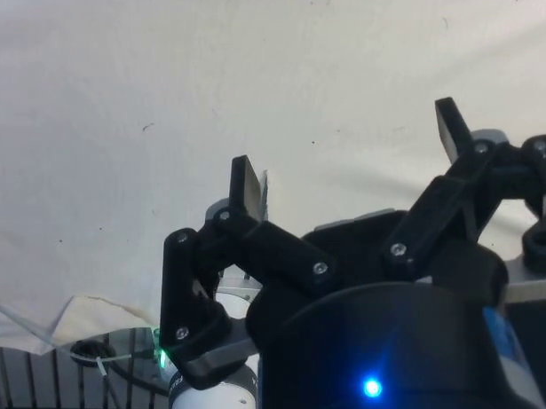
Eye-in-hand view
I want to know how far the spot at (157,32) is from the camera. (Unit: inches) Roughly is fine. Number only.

22

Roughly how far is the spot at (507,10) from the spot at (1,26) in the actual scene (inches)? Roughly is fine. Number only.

21

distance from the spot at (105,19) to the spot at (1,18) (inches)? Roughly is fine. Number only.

4

